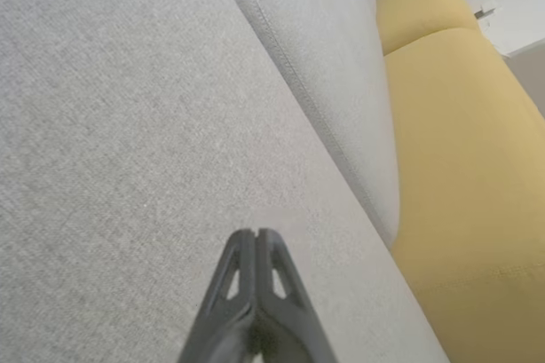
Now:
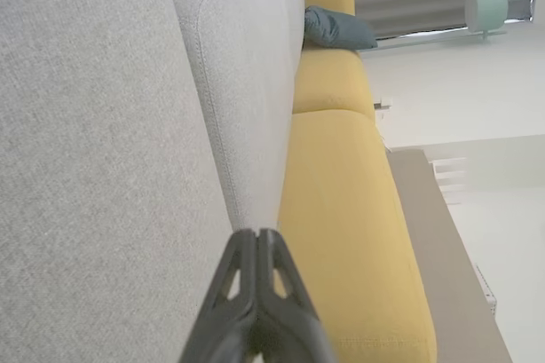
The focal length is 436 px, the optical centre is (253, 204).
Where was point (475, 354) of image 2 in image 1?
out of view
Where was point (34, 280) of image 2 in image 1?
[145, 249]
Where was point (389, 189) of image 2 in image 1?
[517, 96]
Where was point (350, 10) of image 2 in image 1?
out of view
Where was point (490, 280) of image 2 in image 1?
out of view
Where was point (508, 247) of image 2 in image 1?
out of view
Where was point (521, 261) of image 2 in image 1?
out of view
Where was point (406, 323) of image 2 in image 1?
out of view
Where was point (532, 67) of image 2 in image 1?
out of view
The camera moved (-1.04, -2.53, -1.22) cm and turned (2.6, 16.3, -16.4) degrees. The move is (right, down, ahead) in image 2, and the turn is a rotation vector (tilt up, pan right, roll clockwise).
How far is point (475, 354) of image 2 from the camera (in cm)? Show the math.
Same point in image 1: out of view, so can't triangulate
Estimated depth: about 105.8 cm
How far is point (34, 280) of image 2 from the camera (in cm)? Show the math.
Same point in image 1: (145, 249)
Lens distortion: small
Without the rotation = (145, 249) rotated by (-2.6, -16.3, 16.4) degrees = (-13, 220)
Shift in y = 220 - 280 = -60 px
Pixels from centre = 220 - 204 = 16 px
Depth = (focal length * move down - pixels from centre * move ahead) / shift = (436 * (-2.53) - 16 * (-1.22)) / (-60) = (-1103.08 - (-19.52)) / (-60) = -1083.56 / (-60) = 18.1 cm
